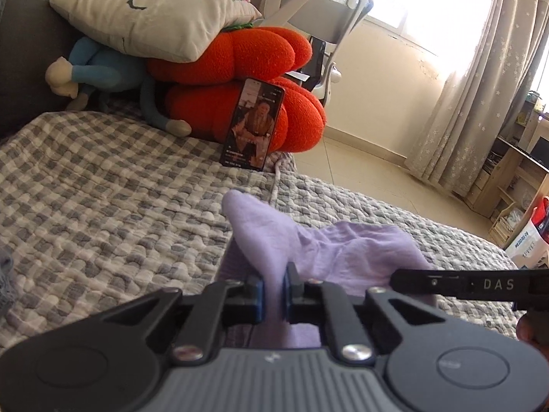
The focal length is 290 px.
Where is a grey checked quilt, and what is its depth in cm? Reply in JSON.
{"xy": [101, 207], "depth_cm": 30.6}
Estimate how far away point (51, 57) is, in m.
0.385
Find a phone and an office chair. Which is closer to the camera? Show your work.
Phone: pixel (252, 125), depth: about 48.2 cm
Office chair: pixel (329, 5), depth: about 90.1 cm
Depths: 48.2 < 90.1
Closer to the camera: phone
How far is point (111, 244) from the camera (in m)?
0.265
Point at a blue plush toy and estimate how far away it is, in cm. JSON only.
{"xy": [94, 75], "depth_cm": 41.7}
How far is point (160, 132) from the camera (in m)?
0.476
